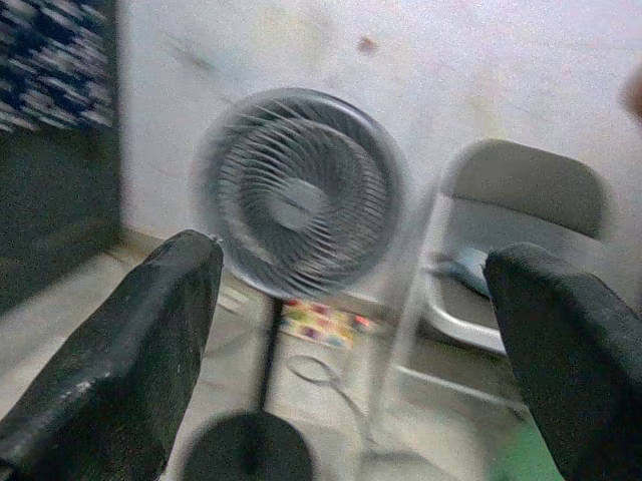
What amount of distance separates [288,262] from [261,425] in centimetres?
42.5

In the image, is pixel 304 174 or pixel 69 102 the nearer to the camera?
pixel 304 174

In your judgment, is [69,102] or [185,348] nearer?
[185,348]

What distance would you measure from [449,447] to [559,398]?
3.561ft

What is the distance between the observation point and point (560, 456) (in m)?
0.073

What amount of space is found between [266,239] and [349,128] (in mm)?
170

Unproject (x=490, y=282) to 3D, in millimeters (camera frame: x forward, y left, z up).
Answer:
(101, -43, -12)

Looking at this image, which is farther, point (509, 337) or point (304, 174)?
point (304, 174)

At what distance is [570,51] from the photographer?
980mm

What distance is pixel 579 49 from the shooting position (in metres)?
0.975

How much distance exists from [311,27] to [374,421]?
1.049 metres

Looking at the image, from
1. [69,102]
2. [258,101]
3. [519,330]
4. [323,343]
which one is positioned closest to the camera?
[519,330]

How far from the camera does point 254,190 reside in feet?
1.612

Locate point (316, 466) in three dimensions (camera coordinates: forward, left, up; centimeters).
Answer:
(88.5, 0.6, -50.7)

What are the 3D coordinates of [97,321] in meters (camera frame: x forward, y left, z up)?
(0.062, 0.034, -0.013)

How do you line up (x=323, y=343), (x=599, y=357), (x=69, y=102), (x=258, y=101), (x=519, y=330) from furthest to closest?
(x=323, y=343), (x=69, y=102), (x=258, y=101), (x=519, y=330), (x=599, y=357)

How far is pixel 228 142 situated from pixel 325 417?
0.781 m

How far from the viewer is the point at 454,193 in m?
1.041

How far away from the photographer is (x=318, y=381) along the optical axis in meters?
1.107

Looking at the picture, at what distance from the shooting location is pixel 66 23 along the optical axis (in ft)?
3.015

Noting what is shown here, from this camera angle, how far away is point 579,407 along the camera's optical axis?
67 millimetres

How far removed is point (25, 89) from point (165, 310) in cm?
108.7

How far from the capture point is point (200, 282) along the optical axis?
0.263 feet
